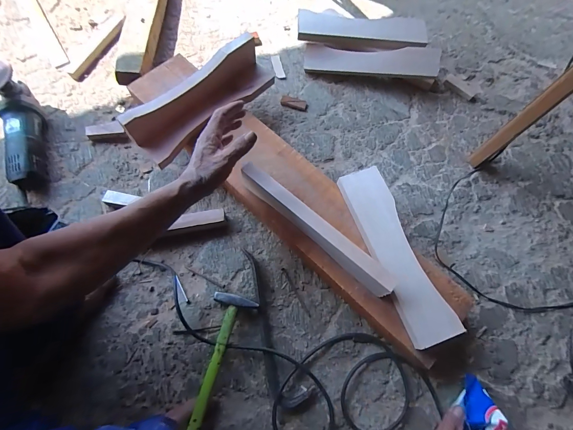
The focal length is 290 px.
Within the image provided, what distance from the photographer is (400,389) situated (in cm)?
52.6

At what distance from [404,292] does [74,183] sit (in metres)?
0.721

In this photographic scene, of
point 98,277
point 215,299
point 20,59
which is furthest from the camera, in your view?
point 20,59

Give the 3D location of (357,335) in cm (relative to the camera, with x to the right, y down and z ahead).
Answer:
(13.3, 22.3, 54.9)

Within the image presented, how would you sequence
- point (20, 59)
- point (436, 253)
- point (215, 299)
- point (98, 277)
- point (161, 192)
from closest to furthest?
point (98, 277), point (161, 192), point (215, 299), point (436, 253), point (20, 59)

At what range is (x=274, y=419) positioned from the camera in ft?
1.638

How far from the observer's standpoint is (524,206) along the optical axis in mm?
668

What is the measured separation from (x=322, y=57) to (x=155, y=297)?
0.689 meters

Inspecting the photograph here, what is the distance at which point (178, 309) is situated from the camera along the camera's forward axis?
0.562m

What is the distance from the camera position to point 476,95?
30.64 inches

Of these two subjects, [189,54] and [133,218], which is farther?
[189,54]

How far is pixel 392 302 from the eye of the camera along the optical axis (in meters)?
0.512

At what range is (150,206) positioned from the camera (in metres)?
0.406

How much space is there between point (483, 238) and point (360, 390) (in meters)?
0.413

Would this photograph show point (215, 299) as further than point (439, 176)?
No

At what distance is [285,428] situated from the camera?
49.4cm

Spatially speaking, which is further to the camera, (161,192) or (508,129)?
(508,129)

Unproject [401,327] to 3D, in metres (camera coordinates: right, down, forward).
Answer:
(0.195, 0.190, 0.500)

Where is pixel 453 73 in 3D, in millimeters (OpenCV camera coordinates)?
(451, -380, 796)

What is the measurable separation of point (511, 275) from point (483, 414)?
28.0 centimetres

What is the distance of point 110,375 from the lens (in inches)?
20.39

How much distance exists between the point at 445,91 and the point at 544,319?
576 mm

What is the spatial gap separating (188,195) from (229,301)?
8.67 inches
